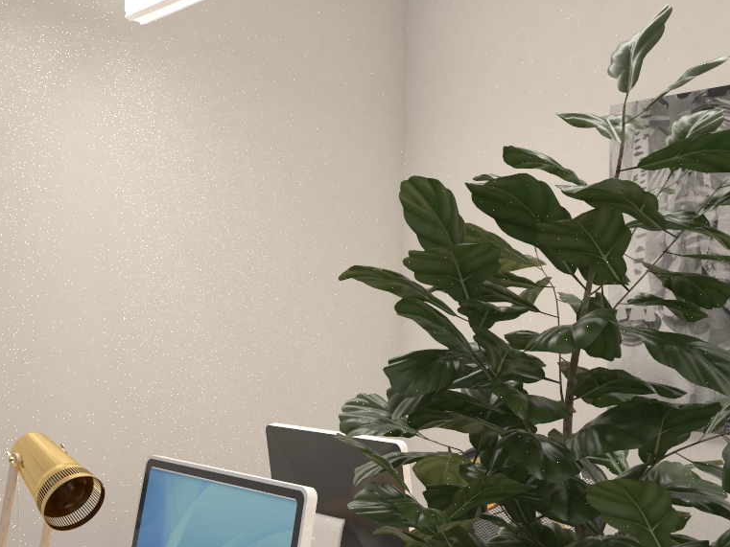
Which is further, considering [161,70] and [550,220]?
[161,70]

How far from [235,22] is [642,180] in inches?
64.2

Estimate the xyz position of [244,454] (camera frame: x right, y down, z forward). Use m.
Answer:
(-0.46, 0.69, 3.25)

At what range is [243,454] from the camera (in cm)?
325

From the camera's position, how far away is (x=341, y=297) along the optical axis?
11.9 feet

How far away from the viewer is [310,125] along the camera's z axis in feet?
11.6

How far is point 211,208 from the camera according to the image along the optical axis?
3.18 m

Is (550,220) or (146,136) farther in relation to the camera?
(146,136)

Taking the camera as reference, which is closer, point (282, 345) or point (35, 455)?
point (35, 455)

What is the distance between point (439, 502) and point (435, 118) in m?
3.18

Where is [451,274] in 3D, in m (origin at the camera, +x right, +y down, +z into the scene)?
(0.07, 0.00, 0.73)

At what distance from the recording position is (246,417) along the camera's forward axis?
128 inches

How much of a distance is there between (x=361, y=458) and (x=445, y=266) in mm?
1346

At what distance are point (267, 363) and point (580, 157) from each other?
1.46 meters

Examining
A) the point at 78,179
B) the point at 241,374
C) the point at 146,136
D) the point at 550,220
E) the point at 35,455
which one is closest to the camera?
the point at 550,220

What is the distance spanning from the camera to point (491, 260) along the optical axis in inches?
27.6

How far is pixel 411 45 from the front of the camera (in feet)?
13.0

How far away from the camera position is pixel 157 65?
120 inches

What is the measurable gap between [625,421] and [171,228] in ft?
8.36

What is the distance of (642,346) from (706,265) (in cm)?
37

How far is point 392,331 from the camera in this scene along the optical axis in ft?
12.7

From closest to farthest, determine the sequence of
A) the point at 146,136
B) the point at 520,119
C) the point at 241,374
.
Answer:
1. the point at 146,136
2. the point at 241,374
3. the point at 520,119

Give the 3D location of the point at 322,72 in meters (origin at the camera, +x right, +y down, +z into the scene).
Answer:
(-0.17, -0.84, 3.60)
